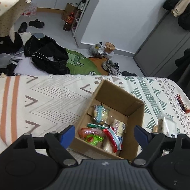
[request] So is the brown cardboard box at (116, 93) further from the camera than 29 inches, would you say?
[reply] no
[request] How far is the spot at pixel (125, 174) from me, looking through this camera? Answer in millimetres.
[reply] Seen from the camera, the spot at pixel (125, 174) lies at a depth of 48 millimetres.
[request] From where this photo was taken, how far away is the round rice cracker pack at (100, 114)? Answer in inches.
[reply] In camera coordinates, the round rice cracker pack at (100, 114) has a depth of 14.0 inches.
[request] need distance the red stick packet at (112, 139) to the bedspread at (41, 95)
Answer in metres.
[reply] The Euclidean distance from the red stick packet at (112, 139) to the bedspread at (41, 95) measures 0.242 metres.
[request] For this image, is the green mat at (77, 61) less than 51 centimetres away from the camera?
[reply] no
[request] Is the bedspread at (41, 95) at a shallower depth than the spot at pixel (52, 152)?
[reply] no
